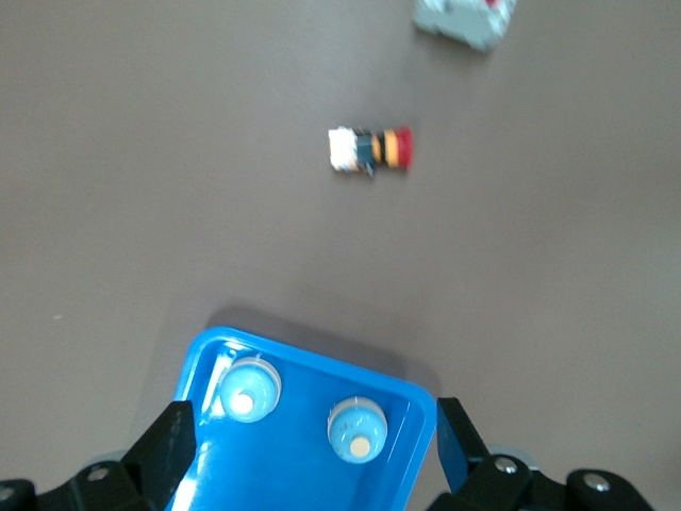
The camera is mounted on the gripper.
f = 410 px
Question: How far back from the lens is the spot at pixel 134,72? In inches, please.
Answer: approx. 15.7 inches

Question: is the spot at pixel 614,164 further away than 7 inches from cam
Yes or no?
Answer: yes

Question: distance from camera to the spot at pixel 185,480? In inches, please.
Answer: approx. 17.7 inches

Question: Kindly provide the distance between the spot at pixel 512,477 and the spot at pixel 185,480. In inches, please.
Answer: approx. 17.9 inches

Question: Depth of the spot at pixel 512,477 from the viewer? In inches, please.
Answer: approx. 3.9 inches

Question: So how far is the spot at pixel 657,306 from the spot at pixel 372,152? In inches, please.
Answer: approx. 13.9 inches

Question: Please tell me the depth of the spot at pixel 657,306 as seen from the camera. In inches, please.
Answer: approx. 17.5 inches

